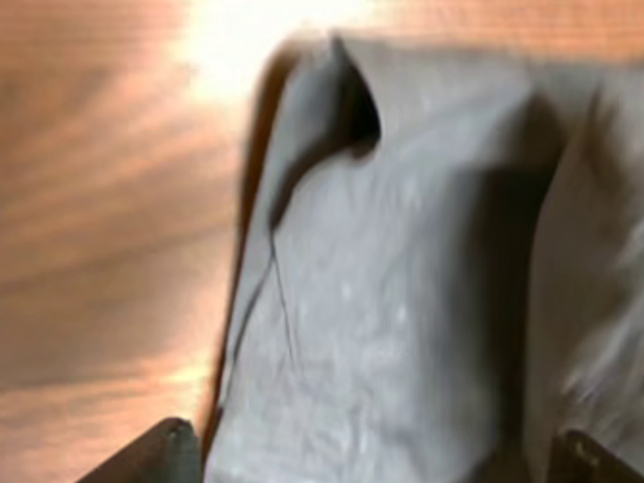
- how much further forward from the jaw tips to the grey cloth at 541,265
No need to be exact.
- Around 17 cm
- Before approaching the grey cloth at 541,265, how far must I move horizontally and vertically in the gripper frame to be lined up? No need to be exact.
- Right by 7 cm / down by 6 cm
